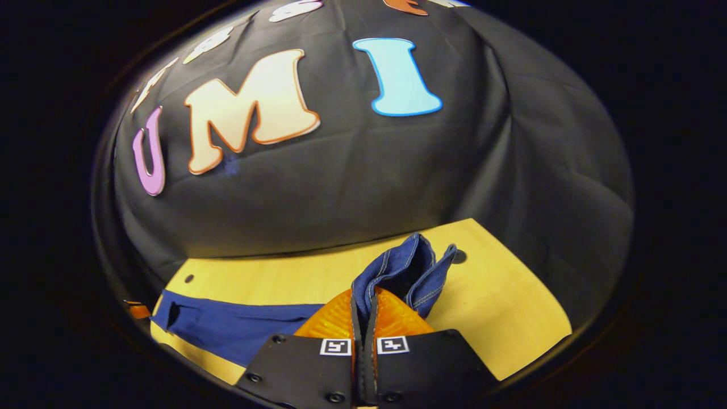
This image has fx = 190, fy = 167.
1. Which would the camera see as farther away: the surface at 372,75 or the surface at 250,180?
the surface at 250,180
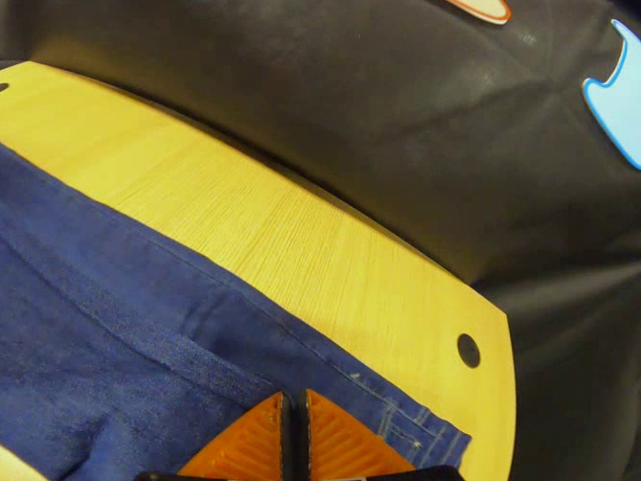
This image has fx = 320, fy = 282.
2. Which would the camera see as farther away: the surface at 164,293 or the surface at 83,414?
the surface at 164,293
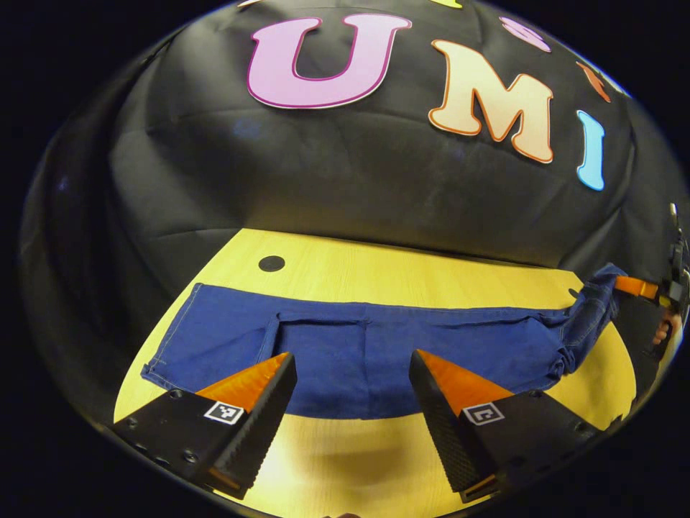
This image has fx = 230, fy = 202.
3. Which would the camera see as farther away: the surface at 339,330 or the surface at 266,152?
the surface at 266,152
